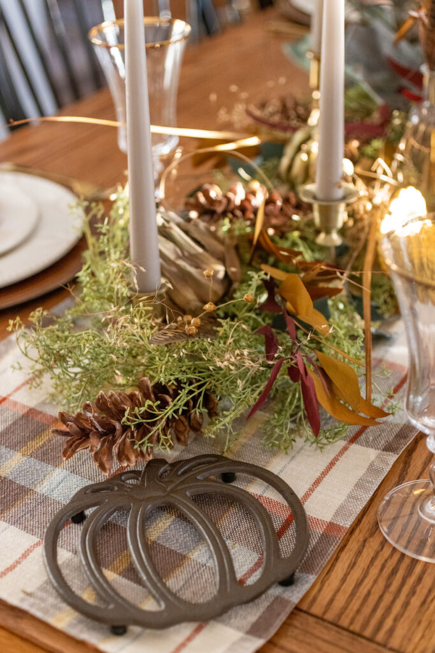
Q: Measure longest side of the cast iron pumpkin trivet at (179, 498). Measure in cm. Tell me briefly.
A: close to 19.4 cm
Q: Teleop here, how wide is the pine cone at (120, 435) so I can set the jaws? Measure in cm. Answer in a sentence.
A: It measures about 5.6 cm.
Q: Determine the distance from the cast iron pumpkin trivet at (179, 498) to the mustard yellow leaf at (337, 405). Measure in cm. Tell me briefly.
A: Around 14.3 cm, point to point.
Q: What would a ruler say the pine cone at (120, 435) is, lengthwise? Measure in cm. Answer in a sentence.
A: I'd put the pine cone at (120, 435) at 12.8 cm.
Q: Estimate depth: the mustard yellow leaf at (337, 405). Measure in cm. Answer in a sentence.
A: It's 80.0 cm away.
